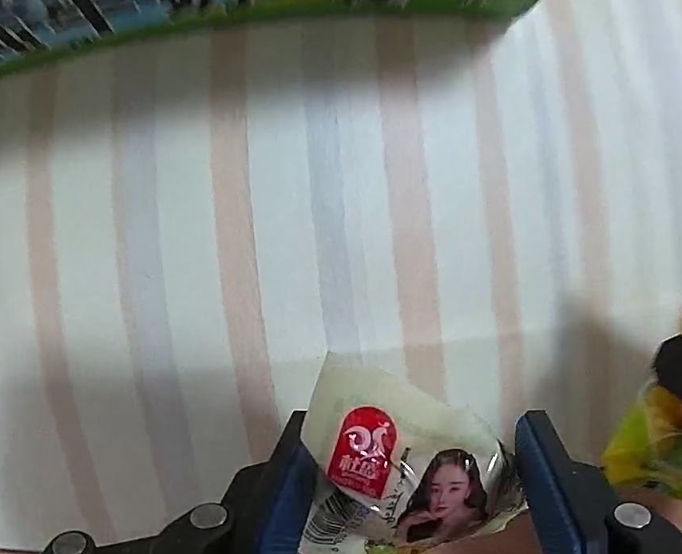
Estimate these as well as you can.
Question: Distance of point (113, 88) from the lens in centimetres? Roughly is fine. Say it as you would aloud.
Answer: sixteen centimetres

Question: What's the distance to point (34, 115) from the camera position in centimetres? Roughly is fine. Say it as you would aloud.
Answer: sixteen centimetres

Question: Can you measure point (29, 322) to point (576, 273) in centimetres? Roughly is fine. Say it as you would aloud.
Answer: twenty-two centimetres

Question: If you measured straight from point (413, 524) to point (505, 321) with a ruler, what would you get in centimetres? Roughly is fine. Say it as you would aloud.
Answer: eleven centimetres

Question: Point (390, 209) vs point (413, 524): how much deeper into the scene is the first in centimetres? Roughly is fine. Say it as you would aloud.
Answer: eight centimetres

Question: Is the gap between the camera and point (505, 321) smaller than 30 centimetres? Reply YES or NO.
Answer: YES

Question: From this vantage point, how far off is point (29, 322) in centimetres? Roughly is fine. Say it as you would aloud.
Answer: sixteen centimetres

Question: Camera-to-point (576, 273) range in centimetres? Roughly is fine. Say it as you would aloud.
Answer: eighteen centimetres

